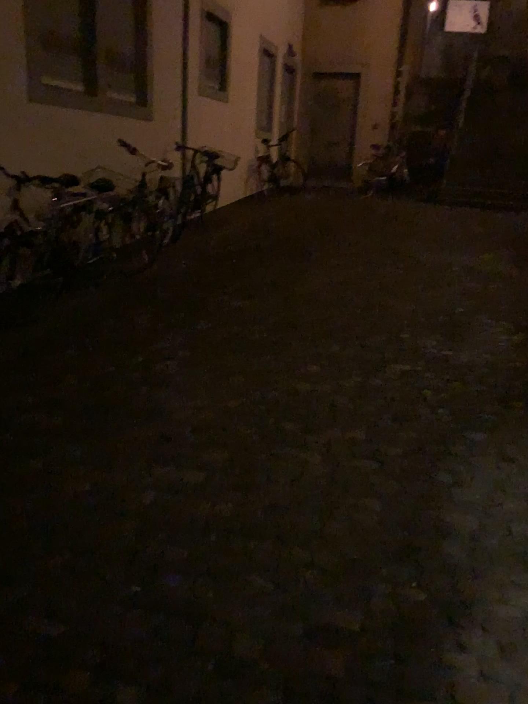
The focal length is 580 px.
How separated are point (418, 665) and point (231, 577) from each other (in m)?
0.62

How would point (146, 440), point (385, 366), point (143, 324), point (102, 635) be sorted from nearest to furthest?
point (102, 635) → point (146, 440) → point (385, 366) → point (143, 324)

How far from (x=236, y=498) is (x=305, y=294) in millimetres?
2882

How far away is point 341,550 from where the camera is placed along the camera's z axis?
2.00 metres

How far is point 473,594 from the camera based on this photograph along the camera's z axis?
182cm

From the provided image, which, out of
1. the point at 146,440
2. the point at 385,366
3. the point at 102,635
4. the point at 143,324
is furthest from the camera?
the point at 143,324

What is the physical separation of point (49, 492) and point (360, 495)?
1238 mm

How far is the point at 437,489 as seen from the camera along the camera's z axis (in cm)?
234

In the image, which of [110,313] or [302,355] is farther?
[110,313]

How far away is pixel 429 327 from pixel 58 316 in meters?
2.73

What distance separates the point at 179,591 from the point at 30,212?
3666 mm

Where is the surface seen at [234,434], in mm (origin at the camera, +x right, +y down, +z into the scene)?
(-137, 424, 2746)

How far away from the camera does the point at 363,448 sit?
2639 millimetres

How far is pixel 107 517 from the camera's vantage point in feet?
7.16

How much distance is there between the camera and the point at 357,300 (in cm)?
482

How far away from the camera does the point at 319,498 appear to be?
229 centimetres

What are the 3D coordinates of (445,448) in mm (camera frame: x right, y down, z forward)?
(825, 470, 2639)

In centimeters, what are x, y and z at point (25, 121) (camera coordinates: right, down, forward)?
(-179, -167, 438)

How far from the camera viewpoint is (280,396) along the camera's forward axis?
313 cm

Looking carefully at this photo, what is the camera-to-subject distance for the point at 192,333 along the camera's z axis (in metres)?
4.06

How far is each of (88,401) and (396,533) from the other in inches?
68.8

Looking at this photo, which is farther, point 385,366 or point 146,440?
point 385,366
